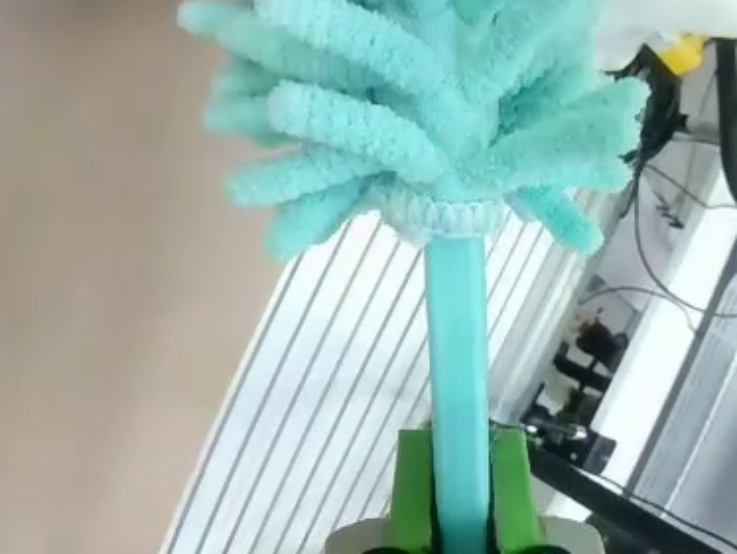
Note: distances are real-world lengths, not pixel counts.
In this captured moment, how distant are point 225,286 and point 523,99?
305 millimetres

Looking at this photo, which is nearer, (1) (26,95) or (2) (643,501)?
(1) (26,95)

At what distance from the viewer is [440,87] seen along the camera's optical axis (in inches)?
3.89

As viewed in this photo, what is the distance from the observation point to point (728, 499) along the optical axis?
884 mm

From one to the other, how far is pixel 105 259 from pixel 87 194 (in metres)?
0.04

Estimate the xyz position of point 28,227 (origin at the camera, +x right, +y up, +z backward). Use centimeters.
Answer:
(-16.2, 2.4, -31.4)

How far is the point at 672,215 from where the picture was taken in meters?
0.81

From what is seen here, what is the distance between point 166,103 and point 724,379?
878 millimetres

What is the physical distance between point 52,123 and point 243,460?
1.279 ft

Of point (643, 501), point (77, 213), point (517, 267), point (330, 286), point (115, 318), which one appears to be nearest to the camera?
point (77, 213)

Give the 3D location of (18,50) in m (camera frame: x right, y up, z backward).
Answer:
(-0.159, 0.101, -0.285)

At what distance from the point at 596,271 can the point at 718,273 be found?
0.16m

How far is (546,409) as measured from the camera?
820 mm

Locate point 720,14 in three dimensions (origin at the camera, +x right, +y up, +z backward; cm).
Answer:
(25.3, 19.6, -45.6)

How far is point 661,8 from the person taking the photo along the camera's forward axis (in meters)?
0.49

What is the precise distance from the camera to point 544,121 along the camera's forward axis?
103 mm

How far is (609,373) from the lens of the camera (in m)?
0.80

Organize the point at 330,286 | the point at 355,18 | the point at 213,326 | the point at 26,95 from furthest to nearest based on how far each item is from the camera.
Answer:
the point at 330,286 → the point at 213,326 → the point at 26,95 → the point at 355,18

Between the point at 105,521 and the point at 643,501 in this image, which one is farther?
the point at 643,501

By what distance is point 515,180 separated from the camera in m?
0.10

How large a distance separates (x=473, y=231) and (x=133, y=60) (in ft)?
0.87

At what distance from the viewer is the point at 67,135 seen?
0.31 meters

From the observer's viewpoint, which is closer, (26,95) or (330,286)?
(26,95)
